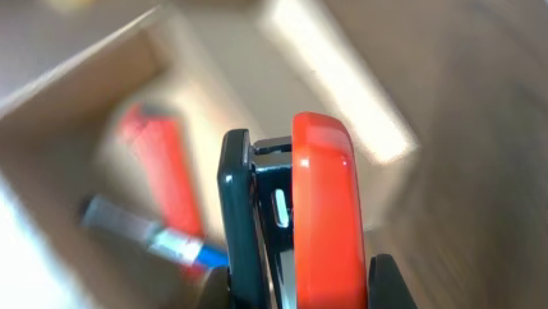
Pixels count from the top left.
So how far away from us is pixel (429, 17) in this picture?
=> About 0.410 m.
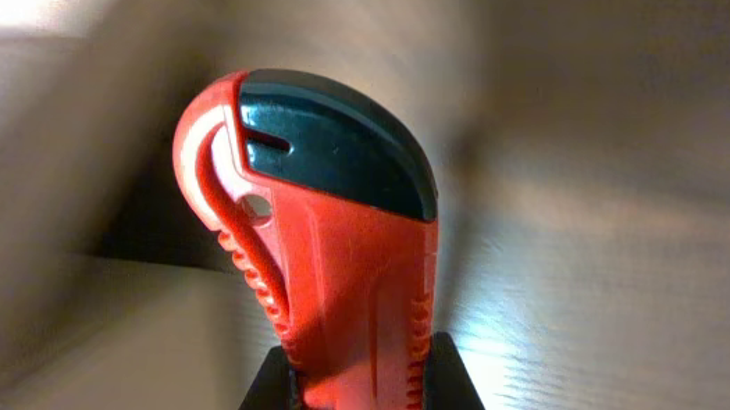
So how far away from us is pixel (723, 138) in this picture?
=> About 0.122 m.
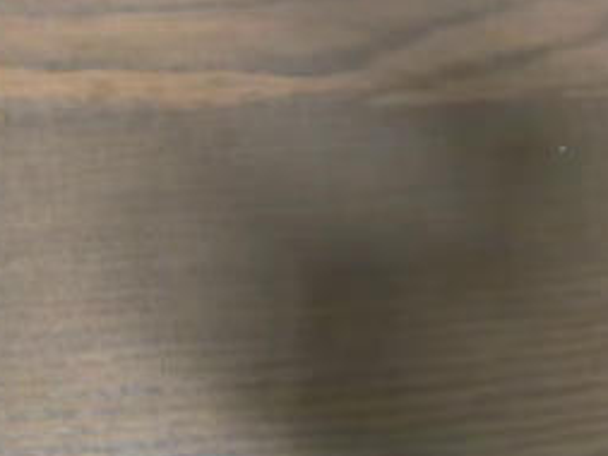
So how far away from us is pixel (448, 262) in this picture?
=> About 0.273 m.
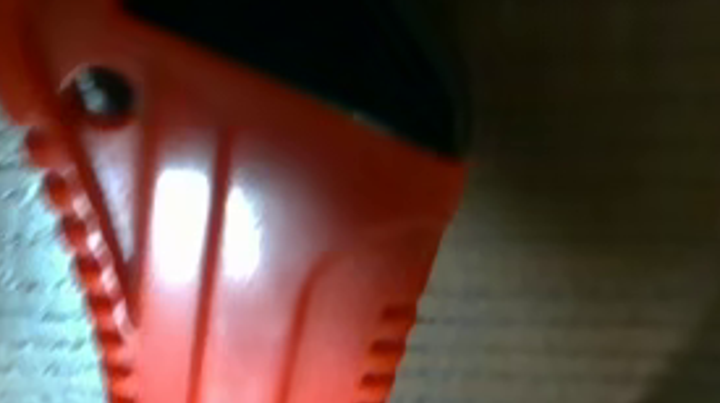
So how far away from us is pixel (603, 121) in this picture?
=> About 0.082 m.
